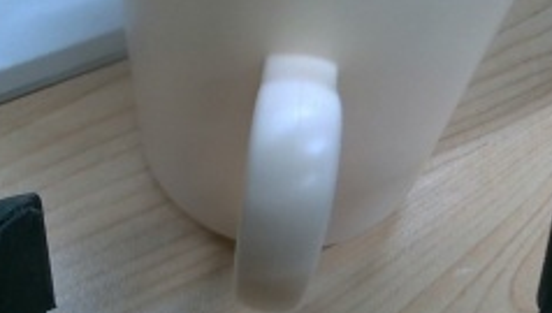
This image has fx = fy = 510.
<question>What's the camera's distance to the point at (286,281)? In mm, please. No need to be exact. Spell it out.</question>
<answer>seventy-eight millimetres</answer>
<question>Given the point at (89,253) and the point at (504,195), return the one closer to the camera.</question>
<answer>the point at (89,253)</answer>
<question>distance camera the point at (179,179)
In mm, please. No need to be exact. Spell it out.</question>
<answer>one hundred twenty-seven millimetres</answer>
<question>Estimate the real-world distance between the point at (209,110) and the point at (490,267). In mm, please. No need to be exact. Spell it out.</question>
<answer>ninety-seven millimetres</answer>
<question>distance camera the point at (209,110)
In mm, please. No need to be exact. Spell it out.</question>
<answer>ninety-seven millimetres</answer>
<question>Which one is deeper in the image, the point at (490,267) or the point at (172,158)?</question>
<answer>the point at (490,267)</answer>
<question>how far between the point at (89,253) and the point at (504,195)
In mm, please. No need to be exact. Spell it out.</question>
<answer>one hundred twenty-six millimetres</answer>
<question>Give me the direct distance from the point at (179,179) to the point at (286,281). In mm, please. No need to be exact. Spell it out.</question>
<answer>fifty-six millimetres</answer>
